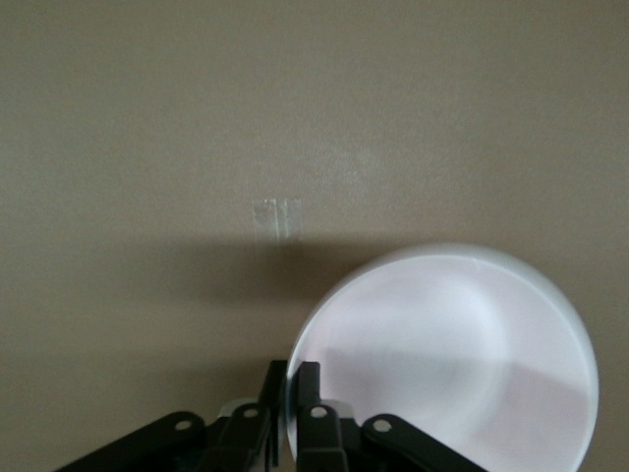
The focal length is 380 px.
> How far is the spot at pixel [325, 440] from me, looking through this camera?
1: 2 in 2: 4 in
2: 4 in
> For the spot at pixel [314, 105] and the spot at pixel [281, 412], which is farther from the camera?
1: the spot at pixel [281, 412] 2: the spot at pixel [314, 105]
2: the spot at pixel [314, 105]
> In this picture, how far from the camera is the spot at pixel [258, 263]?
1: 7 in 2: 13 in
1: 7 in
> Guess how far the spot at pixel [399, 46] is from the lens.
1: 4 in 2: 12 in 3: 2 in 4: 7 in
4: 7 in
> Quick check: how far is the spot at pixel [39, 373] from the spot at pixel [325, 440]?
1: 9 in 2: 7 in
2: 7 in
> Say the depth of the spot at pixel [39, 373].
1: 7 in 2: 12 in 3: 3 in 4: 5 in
1: 7 in
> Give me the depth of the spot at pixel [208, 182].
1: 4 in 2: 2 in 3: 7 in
3: 7 in
